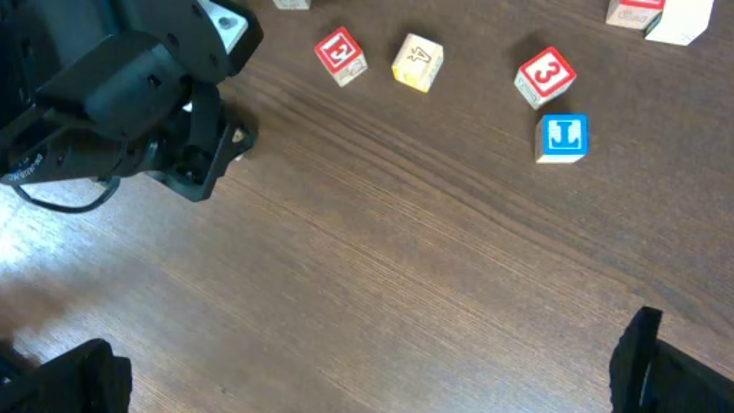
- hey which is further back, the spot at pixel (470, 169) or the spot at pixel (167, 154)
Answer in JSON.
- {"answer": "spot at pixel (470, 169)"}
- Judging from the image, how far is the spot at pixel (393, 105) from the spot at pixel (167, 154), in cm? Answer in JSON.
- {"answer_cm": 19.3}
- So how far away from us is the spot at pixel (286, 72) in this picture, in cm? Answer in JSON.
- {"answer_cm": 41.6}
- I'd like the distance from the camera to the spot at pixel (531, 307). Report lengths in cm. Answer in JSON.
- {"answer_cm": 36.7}
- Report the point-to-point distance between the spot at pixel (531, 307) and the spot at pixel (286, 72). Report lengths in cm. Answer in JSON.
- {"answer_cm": 28.7}
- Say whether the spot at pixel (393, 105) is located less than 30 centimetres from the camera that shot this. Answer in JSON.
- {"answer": false}
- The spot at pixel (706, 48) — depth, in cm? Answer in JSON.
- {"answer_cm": 36.7}
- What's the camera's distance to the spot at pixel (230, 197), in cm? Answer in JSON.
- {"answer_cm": 41.4}
